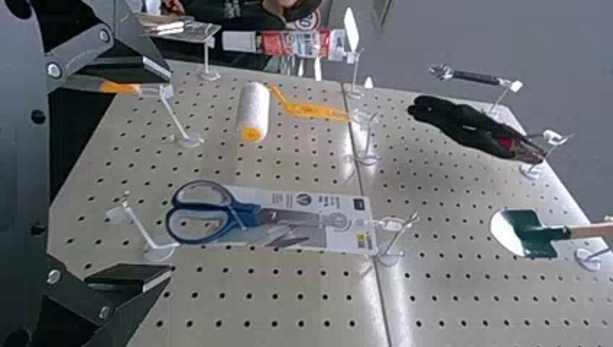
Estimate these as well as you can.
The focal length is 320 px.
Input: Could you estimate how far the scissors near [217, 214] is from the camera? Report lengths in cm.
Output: It's roughly 31.1 centimeters from the lens.
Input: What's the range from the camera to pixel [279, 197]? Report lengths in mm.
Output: The camera is 344 millimeters from pixel [279, 197].
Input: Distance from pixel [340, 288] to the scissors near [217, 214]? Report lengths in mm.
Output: Straight line: 172 millimeters.
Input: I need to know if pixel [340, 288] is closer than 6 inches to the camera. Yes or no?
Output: No
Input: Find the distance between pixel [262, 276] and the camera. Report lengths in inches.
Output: I'd estimate 14.3 inches.
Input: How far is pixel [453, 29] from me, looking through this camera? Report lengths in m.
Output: It's roughly 2.010 meters from the lens.
